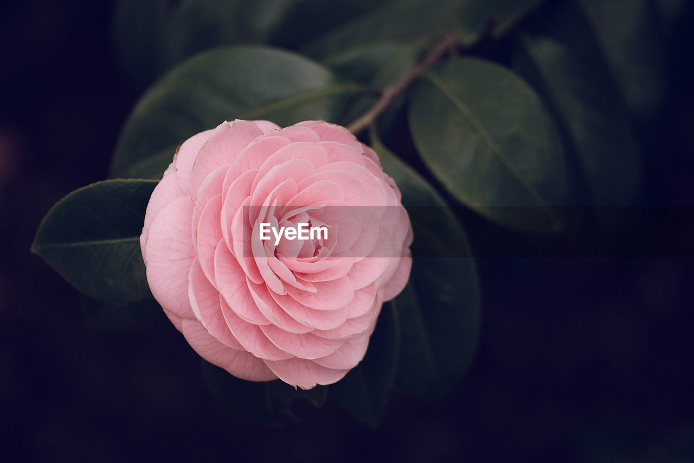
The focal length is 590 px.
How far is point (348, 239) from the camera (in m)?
0.164
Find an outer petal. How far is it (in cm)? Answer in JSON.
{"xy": [171, 255], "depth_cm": 15.2}
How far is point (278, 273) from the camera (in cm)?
15.4
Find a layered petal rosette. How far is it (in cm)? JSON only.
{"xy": [284, 272], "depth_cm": 15.4}
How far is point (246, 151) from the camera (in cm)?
15.3
